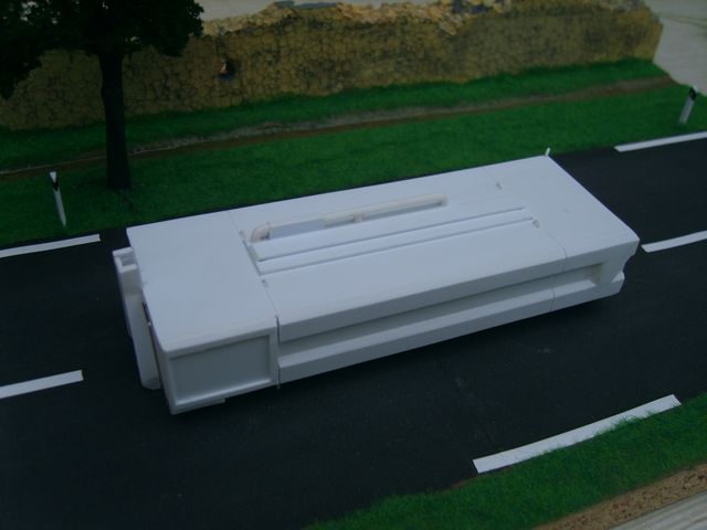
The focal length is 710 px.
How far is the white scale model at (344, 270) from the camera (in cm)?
12.8
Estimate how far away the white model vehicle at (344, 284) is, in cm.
12.8
